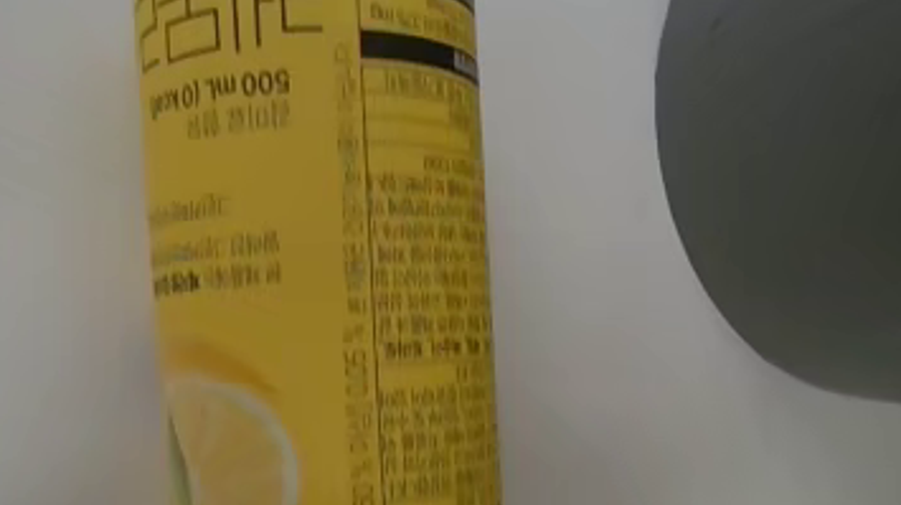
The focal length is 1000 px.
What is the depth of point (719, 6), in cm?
24.0
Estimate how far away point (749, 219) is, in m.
0.240
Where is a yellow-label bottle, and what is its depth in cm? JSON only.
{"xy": [313, 125], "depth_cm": 16.0}
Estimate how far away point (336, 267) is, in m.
0.161
